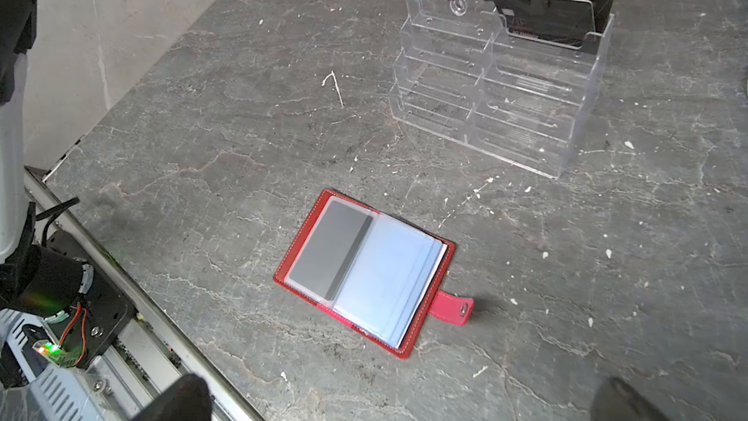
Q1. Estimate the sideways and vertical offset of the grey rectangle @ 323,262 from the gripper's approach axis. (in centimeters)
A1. Left 7.6 cm; down 16.7 cm.

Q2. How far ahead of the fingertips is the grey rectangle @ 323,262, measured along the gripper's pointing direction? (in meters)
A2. 0.249 m.

